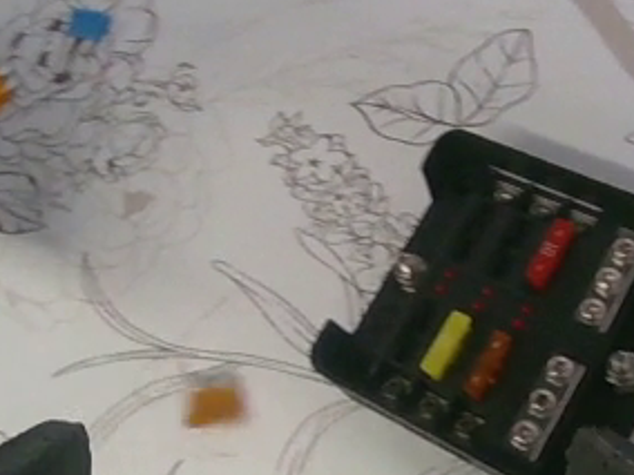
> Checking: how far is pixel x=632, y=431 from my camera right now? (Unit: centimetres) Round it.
24 cm.
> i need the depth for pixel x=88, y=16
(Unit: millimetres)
390 mm.
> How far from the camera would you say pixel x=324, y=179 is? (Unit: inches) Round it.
12 in.
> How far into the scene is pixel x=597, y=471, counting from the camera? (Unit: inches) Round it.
5 in.
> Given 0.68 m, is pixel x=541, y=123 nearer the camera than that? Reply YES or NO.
YES.
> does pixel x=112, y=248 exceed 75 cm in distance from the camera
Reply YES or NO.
NO.
